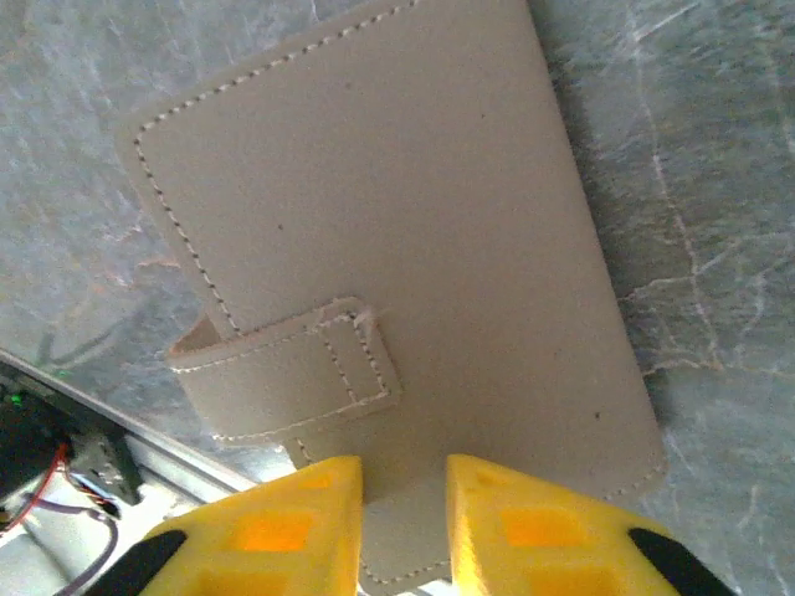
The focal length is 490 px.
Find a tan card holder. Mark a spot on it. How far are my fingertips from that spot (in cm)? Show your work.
Where the fingertips would meet: pixel (404, 476), depth ~ 9.3 cm
Tan card holder: pixel (363, 195), depth ~ 8.3 cm
Forward = object depth - fingertip depth = 8.3 - 9.3 = -1.0 cm
Right of the fingertips ~ -0.7 cm
Down from the fingertips ~ -5.2 cm
Total distance = sqrt(forward**2 + right**2 + down**2) = sqrt((-1.0)**2 + (-0.7)**2 + (-5.2)**2) = 5.3 cm
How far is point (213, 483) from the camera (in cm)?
26.2
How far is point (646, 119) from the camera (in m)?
0.09
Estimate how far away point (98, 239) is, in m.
0.21
